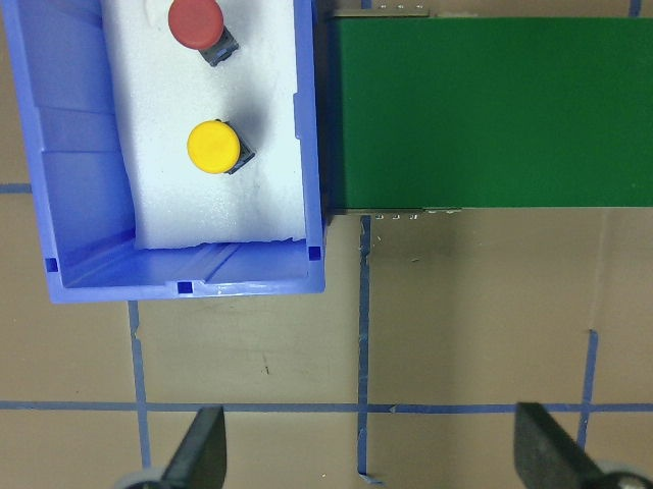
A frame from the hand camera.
Operator: If a hand at the photo's centre reaches for the round yellow cap at (x=214, y=145), does it go left or right?
Robot: left
Operator: Suppose the image is mirrored so that its top and bottom trade places. Is the round yellow cap at (x=214, y=145) then on the left or right side?
Robot: left
